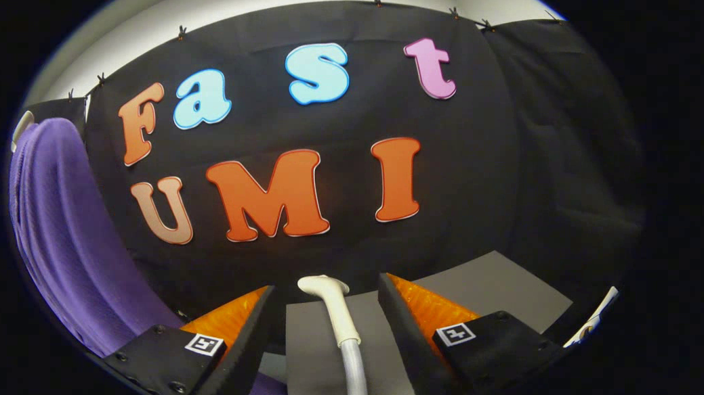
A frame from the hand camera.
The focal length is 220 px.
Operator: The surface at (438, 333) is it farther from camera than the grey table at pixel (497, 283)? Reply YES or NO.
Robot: NO
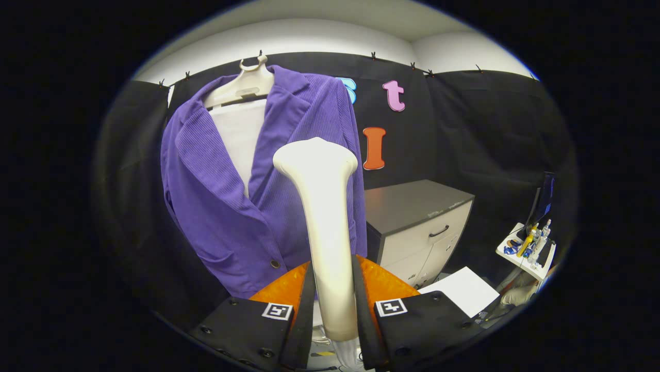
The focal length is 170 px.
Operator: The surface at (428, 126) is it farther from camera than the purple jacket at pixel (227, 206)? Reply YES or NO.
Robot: YES
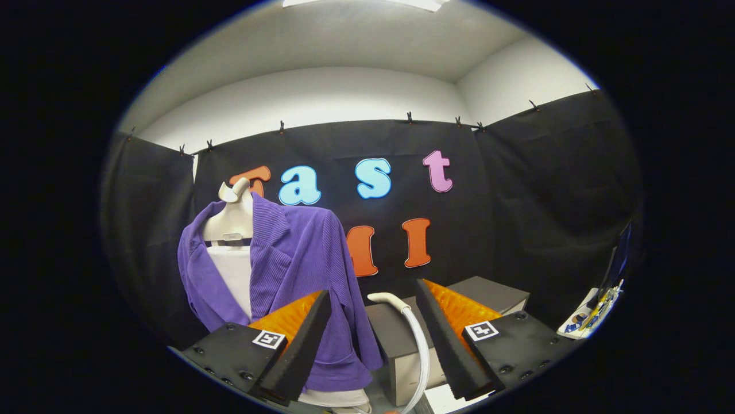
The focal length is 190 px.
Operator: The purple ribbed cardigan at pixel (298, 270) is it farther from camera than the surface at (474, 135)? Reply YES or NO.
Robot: NO
